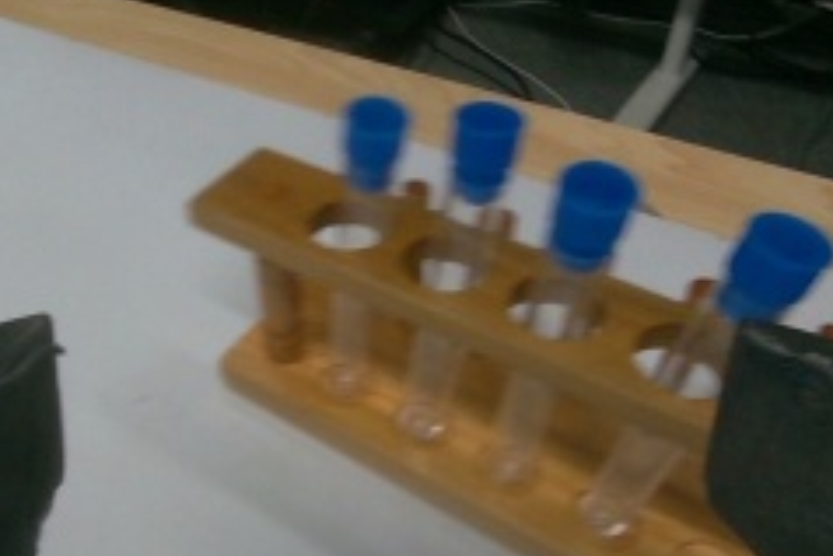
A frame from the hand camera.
When handing tools across in bottom-to-top image order, which of the blue screw cap at <484, 120> or the test tube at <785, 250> passes over first?
the test tube
If I poke the left side of the test tube, as seen in the image, does it move closer to the blue screw cap at <484, 120>?
no
After swapping the positions of the test tube and the blue screw cap at <484, 120> in an editor, which side of the test tube is the blue screw cap at <484, 120> on, right or left?
right
